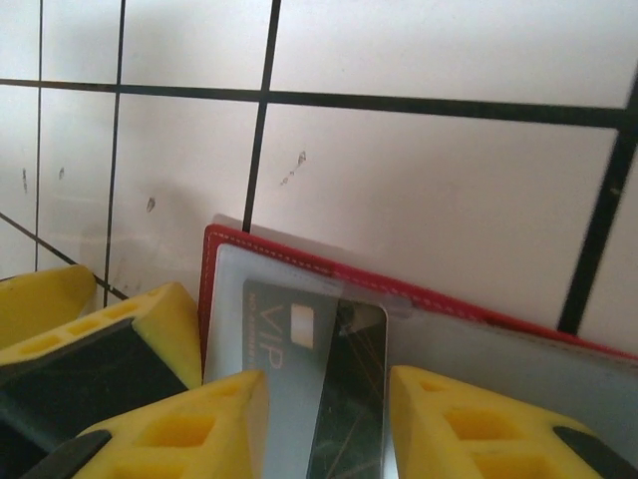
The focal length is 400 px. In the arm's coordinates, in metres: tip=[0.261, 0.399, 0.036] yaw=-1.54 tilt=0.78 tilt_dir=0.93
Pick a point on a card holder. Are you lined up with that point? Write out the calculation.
Card holder: pixel (299, 261)
Spot straight below the gripper: (366, 369)
Offset right in the image ≈ -0.023 m
Offset up in the image ≈ 0.029 m
Image right, in the arm's axes = (cos(yaw), sin(yaw)) = (cos(-1.54), sin(-1.54)) = (0.031, -1.000)
Image up, in the arm's axes = (-sin(yaw), cos(yaw)) = (1.000, 0.031)
Move = offset right · image right + offset up · image up = -0.023 · (0.031, -1.000) + 0.029 · (1.000, 0.031) = (0.028, 0.024) m
Goal = tip + move = (0.261, 0.399) + (0.028, 0.024) = (0.289, 0.423) m
Length of the move = √(0.028² + 0.024²) = 0.037 m
Lined up (within 0.02 m)? 0.037 ≥ 0.02, so no
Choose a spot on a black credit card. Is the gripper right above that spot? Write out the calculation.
Black credit card: pixel (348, 378)
Spot straight below the gripper: (366, 369)
Offset right in the image ≈ -0.005 m
Offset up in the image ≈ -0.003 m
Image right, in the arm's axes = (cos(yaw), sin(yaw)) = (cos(-1.54), sin(-1.54)) = (0.031, -1.000)
Image up, in the arm's axes = (-sin(yaw), cos(yaw)) = (1.000, 0.031)
Move = offset right · image right + offset up · image up = -0.005 · (0.031, -1.000) + (-0.003) · (1.000, 0.031) = (-0.003, 0.005) m
Goal = tip + move = (0.261, 0.399) + (-0.003, 0.005) = (0.258, 0.404) m
Length of the move = √((-0.003)² + 0.005²) = 0.006 m
Lined up (within 0.02 m)? 0.006 < 0.02, so yes
